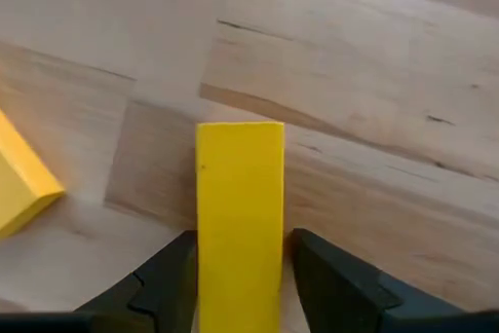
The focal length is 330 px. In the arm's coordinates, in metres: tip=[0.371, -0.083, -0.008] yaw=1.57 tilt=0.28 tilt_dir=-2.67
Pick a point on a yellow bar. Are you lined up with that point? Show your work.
Yellow bar: pixel (240, 236)
Going straight down, the gripper lands at: (249, 242)
Offset right in the image ≈ -0.002 m
Offset up in the image ≈ 0.005 m
Image right, in the arm's axes = (cos(yaw), sin(yaw)) = (cos(1.57), sin(1.57)) = (0.001, 1.000)
Image up, in the arm's axes = (-sin(yaw), cos(yaw)) = (-1.000, 0.001)
Move = offset right · image right + offset up · image up = -0.002 · (0.001, 1.000) + 0.005 · (-1.000, 0.001) = (-0.005, -0.002) m
Goal = tip + move = (0.371, -0.083) + (-0.005, -0.002) = (0.366, -0.085) m
Length of the move = √((-0.005)² + (-0.002)²) = 0.005 m
Lined up (within 0.02 m)? 0.005 < 0.02, so yes
